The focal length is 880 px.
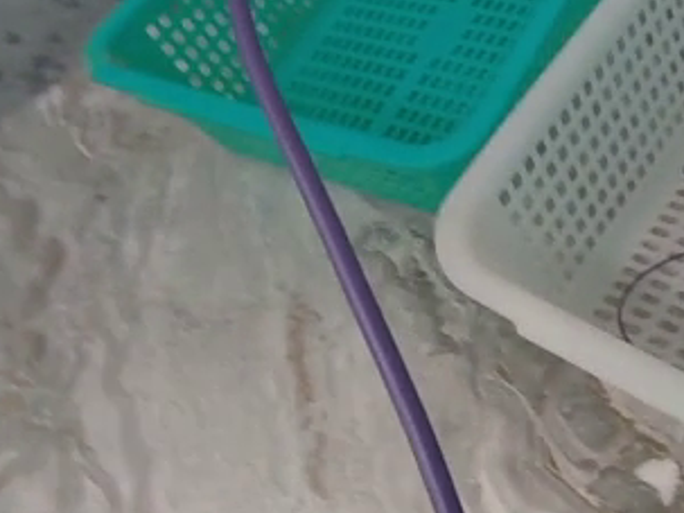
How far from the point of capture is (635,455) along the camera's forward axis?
39.7cm

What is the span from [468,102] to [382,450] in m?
0.23

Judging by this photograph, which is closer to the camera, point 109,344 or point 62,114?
point 109,344

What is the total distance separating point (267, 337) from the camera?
50.9cm

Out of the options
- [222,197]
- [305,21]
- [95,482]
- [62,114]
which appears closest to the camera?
[95,482]

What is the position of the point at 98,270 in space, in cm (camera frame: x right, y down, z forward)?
(-14.9, 0.8, 58.1)

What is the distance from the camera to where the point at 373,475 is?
44.0cm

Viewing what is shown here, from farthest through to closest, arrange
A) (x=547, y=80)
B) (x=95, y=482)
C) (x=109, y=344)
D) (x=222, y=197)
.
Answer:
1. (x=222, y=197)
2. (x=109, y=344)
3. (x=95, y=482)
4. (x=547, y=80)

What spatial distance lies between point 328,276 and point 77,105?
27.8cm

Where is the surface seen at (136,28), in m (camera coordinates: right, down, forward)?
(-0.119, -0.135, 0.544)

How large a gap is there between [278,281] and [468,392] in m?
0.14

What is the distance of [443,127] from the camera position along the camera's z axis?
544mm

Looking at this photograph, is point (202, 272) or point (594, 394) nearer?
point (594, 394)

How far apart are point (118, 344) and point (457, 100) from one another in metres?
0.25

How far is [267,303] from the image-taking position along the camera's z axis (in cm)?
52.2

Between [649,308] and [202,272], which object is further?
[202,272]

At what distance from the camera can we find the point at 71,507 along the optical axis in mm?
491

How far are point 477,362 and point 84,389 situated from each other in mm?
228

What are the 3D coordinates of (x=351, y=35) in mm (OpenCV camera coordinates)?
(7, -155, 622)

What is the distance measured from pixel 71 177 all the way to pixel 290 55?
0.17 metres

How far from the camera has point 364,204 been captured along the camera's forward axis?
1.766ft

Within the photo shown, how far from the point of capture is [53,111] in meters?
0.69

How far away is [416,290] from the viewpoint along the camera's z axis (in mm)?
491
